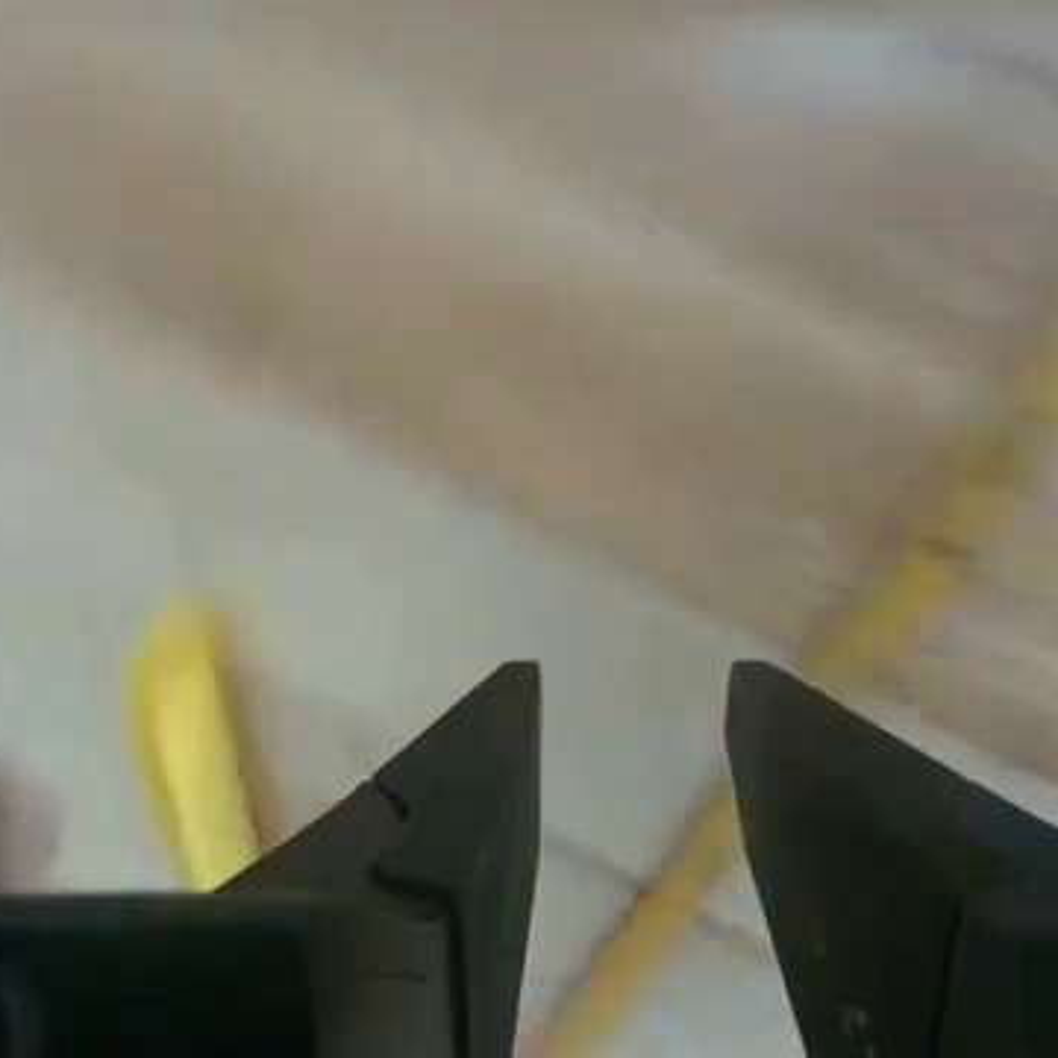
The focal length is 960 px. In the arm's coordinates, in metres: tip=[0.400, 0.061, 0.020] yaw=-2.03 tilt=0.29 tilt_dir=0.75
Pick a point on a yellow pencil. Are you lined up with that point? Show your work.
Yellow pencil: at (962, 527)
Where the gripper would land: (678, 610)
Gap right in the picture ≈ 0.036 m
Gap up in the picture ≈ 0.015 m
Picture right, in the arm's axes = (cos(yaw), sin(yaw)) = (cos(-2.03), sin(-2.03)) = (-0.443, -0.896)
Picture up, in the arm's axes = (-sin(yaw), cos(yaw)) = (0.896, -0.443)
Move = gap right × picture right + gap up × picture up = 0.036 × (-0.443, -0.896) + 0.015 × (0.896, -0.443) = (-0.003, -0.039) m
New position = tip + move = (0.400, 0.061) + (-0.003, -0.039) = (0.397, 0.022) m
Length of the move = √((-0.003)² + (-0.039)²) = 0.039 m
Lined up (within 0.02 m)? 0.039 ≥ 0.02, so no
